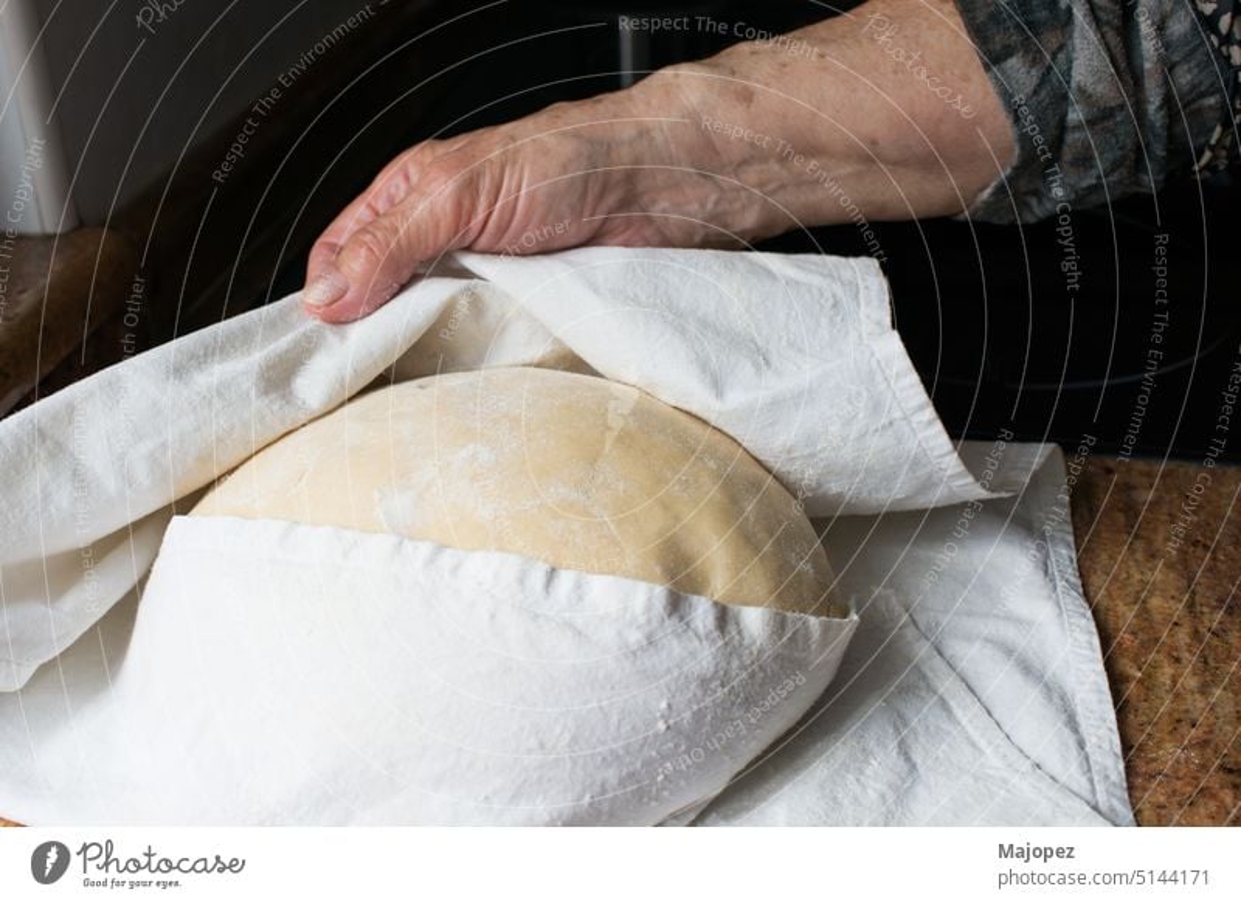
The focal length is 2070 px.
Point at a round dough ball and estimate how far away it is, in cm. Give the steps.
Location: (546, 484)
Edges: (235, 470), (812, 531)
Size in the image = √((812 - 235)² + (531 - 470)²) = 580 px
Real size ≈ 23.5 cm
Distance from the camera = focal length × real size / size in the image = 2070 × 23.5 / 580 = 83.9 cm
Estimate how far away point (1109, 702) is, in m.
0.937
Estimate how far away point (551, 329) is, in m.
0.909
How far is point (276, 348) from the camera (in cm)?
88.0
